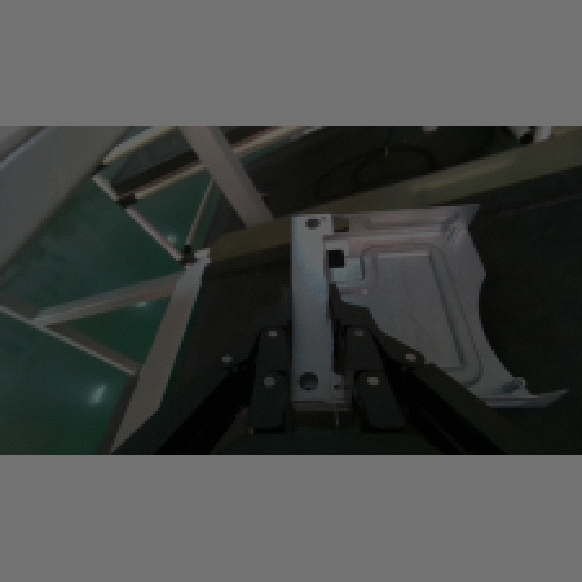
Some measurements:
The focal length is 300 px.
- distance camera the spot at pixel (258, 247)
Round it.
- About 30 centimetres.
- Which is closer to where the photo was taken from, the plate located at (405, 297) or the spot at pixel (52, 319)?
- The plate located at (405, 297).
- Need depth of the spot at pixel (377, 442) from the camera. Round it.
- About 7 centimetres.
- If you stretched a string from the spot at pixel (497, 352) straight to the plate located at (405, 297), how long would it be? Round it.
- About 6 centimetres.
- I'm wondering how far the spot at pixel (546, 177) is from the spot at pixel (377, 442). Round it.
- About 25 centimetres.
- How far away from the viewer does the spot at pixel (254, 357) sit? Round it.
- About 12 centimetres.
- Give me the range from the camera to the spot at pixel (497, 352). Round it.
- About 16 centimetres.
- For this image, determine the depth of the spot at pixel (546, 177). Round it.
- About 21 centimetres.
